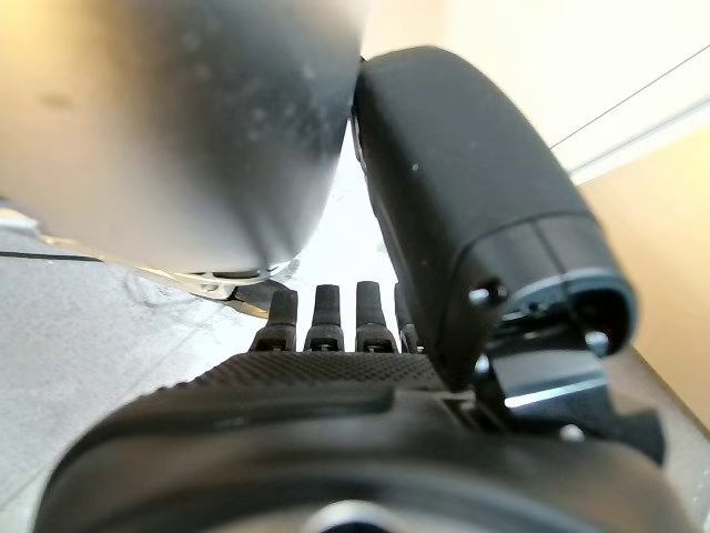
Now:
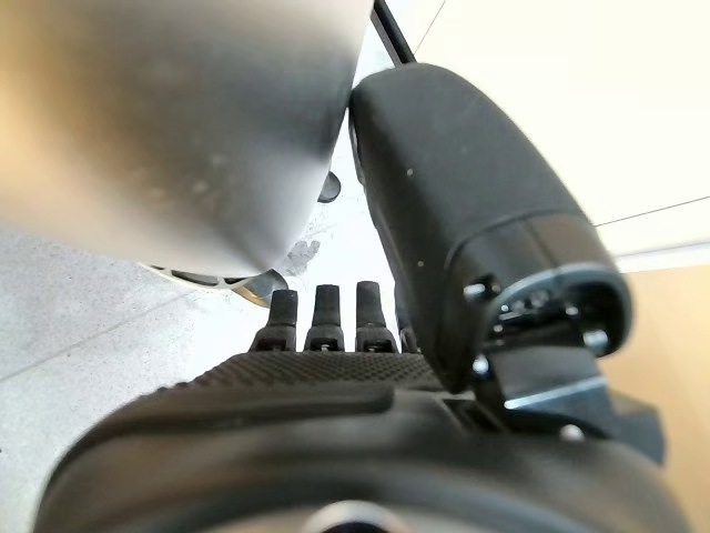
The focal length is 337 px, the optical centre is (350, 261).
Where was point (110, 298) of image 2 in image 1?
[120, 358]
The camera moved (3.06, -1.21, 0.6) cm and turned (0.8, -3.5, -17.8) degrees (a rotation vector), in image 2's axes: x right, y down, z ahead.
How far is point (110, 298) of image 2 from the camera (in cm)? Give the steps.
Same point in image 1: (120, 358)
Lens distortion: small
Without the rotation = (120, 358) rotated by (-0.8, 3.5, 17.8) degrees = (130, 290)
Shift in x = 130 - 110 = 20 px
Pixels from centre = 130 - 350 = -220 px
Depth = (focal length * move right - pixels from centre * move ahead) / shift = (337 * 3.06 - (-220) * 0.6) / 20 = (1031.22 - (-132)) / 20 = 1163.22 / 20 = 58.2 cm
